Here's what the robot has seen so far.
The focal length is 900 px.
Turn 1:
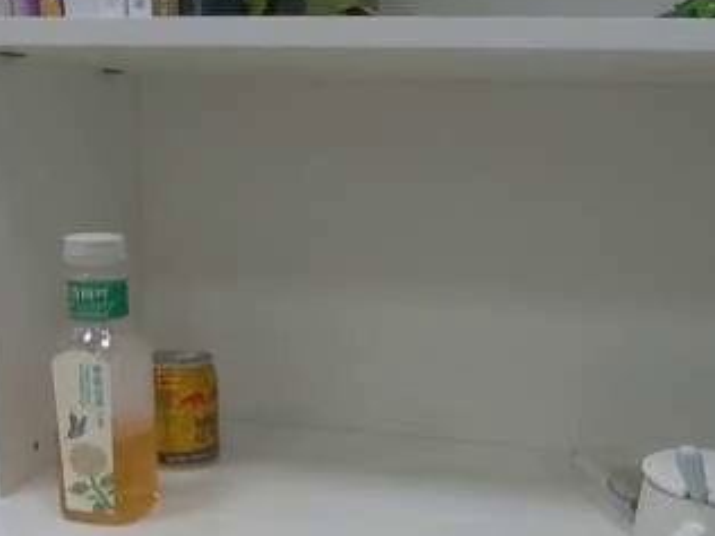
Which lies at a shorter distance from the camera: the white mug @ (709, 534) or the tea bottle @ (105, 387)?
The white mug.
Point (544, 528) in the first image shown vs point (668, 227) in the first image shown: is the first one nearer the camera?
Yes.
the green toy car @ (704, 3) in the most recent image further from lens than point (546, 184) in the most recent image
No.
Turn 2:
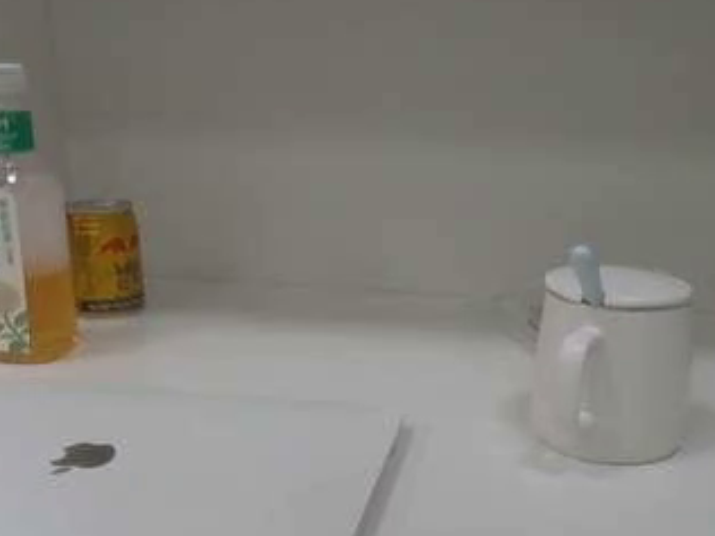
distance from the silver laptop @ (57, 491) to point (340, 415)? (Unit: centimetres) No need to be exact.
Roughly 16 cm.
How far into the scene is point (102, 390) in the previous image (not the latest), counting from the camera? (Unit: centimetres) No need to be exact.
Roughly 61 cm.
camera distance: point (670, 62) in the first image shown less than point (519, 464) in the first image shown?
Yes.
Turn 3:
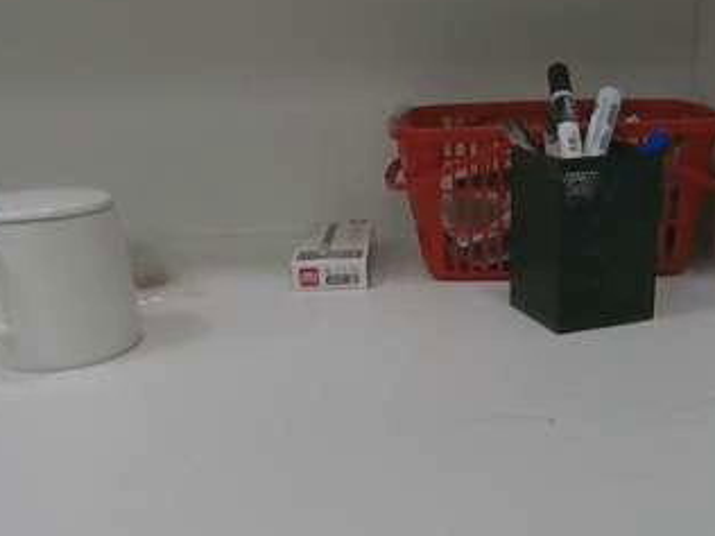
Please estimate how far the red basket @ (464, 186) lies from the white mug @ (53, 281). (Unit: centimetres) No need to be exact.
Roughly 28 cm.
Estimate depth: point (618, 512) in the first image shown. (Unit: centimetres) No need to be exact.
Roughly 64 cm.
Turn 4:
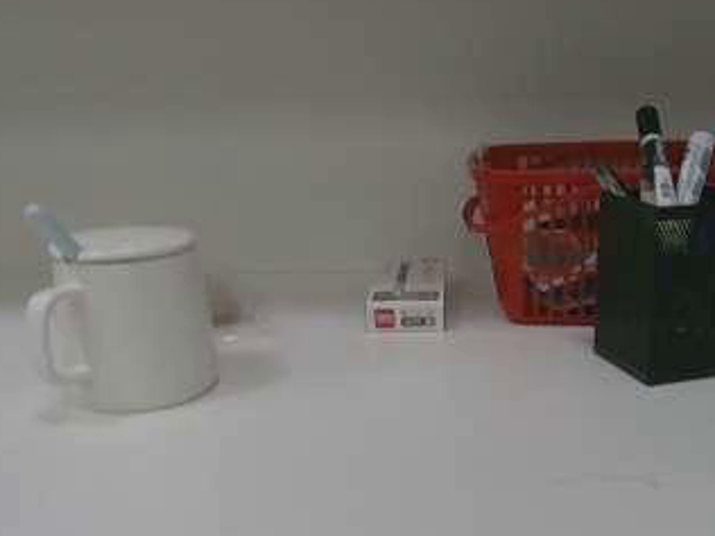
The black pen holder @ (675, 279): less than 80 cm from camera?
Yes.
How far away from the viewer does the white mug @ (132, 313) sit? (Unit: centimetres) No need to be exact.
Roughly 51 cm.
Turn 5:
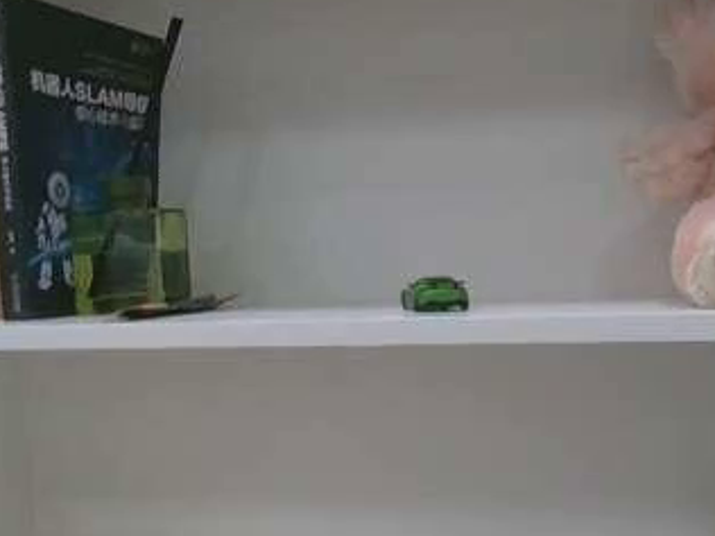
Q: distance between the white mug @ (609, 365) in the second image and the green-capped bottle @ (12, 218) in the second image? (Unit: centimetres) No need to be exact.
Roughly 40 cm.
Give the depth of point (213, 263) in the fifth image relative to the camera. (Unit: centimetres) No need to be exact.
Roughly 88 cm.
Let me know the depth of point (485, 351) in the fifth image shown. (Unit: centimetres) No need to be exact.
Roughly 80 cm.
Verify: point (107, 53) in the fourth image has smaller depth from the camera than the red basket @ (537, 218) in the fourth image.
No.
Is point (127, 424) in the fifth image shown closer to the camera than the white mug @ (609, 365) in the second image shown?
No.
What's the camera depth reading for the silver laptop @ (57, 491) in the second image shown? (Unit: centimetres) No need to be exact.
Roughly 43 cm.
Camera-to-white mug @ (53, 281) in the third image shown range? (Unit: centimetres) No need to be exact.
Roughly 53 cm.
